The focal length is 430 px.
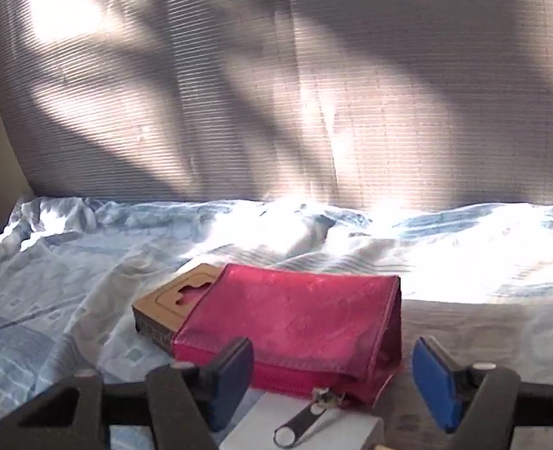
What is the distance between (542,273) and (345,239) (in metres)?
0.150

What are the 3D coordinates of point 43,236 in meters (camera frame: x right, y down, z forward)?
(-0.270, 0.011, 0.459)

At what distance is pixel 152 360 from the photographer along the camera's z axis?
25.4cm

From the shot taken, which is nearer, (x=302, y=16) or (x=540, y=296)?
(x=540, y=296)

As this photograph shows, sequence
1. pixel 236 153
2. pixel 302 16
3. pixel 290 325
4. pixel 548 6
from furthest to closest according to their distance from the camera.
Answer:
pixel 236 153, pixel 302 16, pixel 548 6, pixel 290 325

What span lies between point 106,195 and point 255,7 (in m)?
0.283

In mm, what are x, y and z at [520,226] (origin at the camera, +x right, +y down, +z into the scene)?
(175, 0, 283)

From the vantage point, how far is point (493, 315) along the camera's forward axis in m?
0.229

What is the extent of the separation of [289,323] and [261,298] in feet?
0.082

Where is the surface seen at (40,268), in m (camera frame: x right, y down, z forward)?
(-0.248, 0.042, 0.414)

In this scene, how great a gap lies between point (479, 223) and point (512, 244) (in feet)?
0.099

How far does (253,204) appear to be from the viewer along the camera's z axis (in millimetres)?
391

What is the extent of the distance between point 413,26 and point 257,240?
0.678 ft

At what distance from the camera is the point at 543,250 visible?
0.265 meters

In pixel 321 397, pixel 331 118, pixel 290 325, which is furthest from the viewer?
pixel 331 118

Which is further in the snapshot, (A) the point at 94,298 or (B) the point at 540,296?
(A) the point at 94,298

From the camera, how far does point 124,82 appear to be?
394 mm

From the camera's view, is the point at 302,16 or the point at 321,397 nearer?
the point at 321,397

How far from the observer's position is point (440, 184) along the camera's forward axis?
0.327 meters

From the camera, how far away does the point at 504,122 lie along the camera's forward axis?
0.281 meters

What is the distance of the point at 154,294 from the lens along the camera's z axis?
28.4cm

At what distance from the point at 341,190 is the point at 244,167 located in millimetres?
90

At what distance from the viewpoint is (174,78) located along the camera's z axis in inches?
14.69
